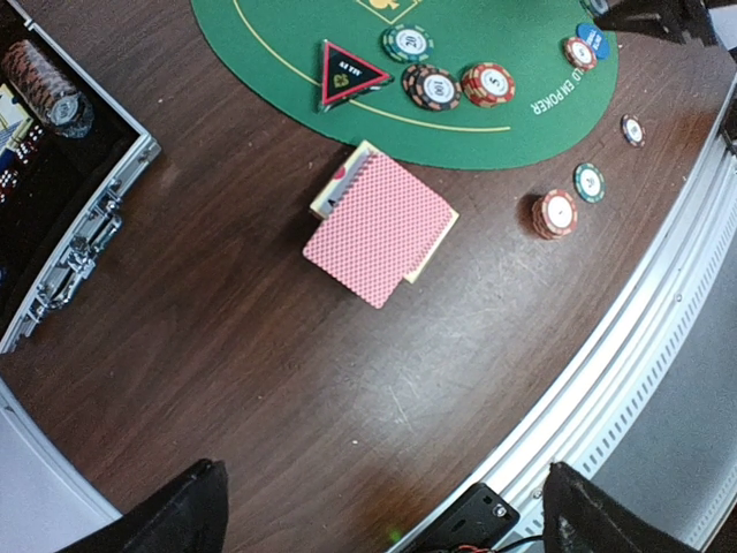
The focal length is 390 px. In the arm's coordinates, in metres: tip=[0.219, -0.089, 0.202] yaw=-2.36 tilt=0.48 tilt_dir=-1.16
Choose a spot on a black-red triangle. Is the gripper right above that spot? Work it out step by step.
Black-red triangle: at (349, 75)
Where the gripper would land: (333, 364)
Error right in the picture ≈ 0.006 m
Error up in the picture ≈ 0.224 m
Picture right, in the arm's axes = (cos(yaw), sin(yaw)) = (cos(-2.36), sin(-2.36)) = (-0.710, -0.704)
Picture up, in the arm's axes = (-sin(yaw), cos(yaw)) = (0.704, -0.710)
Move = error right · picture right + error up · picture up = 0.006 · (-0.710, -0.704) + 0.224 · (0.704, -0.710) = (0.153, -0.163) m
Goal = tip + move = (0.219, -0.089) + (0.153, -0.163) = (0.372, -0.252) m
Length of the move = √(0.153² + (-0.163)²) = 0.224 m
Lined up (within 0.02 m)? 0.224 ≥ 0.02, so no
